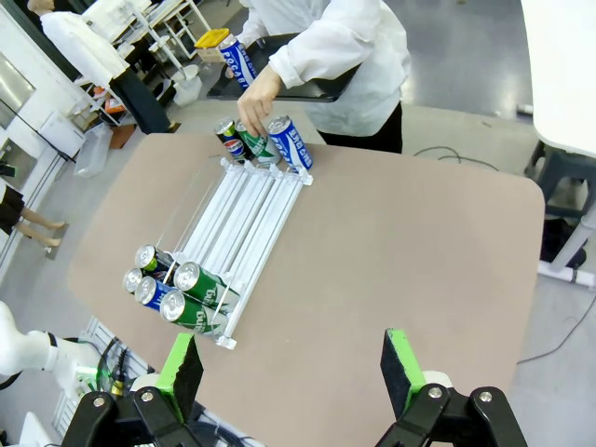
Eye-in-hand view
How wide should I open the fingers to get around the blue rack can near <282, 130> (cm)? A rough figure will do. 5 centimeters.
